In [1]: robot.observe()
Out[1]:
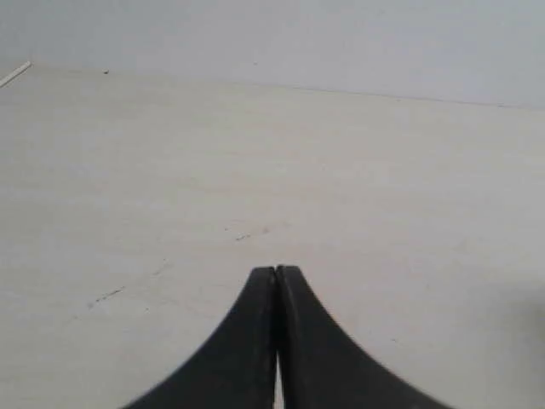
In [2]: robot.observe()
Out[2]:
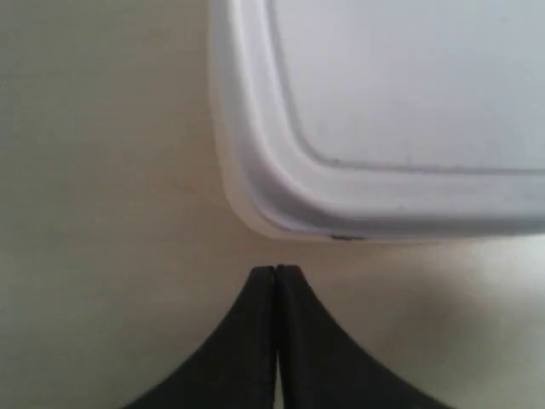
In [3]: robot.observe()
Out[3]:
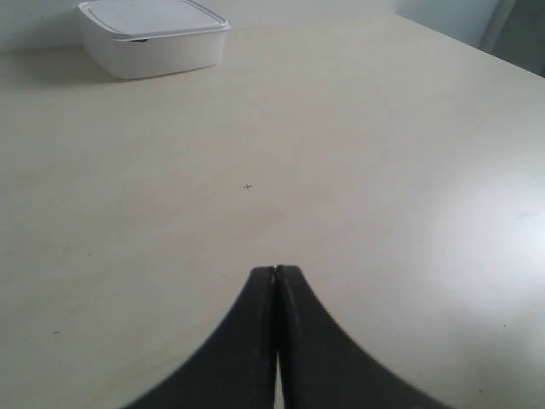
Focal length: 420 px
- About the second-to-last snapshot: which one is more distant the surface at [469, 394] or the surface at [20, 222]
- the surface at [469, 394]
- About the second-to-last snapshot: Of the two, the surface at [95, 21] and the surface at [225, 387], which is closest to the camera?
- the surface at [225, 387]
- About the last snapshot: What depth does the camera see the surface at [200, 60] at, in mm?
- 612 mm
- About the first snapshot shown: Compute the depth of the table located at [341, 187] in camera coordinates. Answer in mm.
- 454 mm
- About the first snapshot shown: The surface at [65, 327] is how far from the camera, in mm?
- 291 mm
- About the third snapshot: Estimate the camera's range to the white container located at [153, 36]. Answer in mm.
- 537 mm
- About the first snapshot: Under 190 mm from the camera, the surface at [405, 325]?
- no
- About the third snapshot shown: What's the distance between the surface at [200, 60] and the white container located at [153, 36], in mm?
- 89 mm
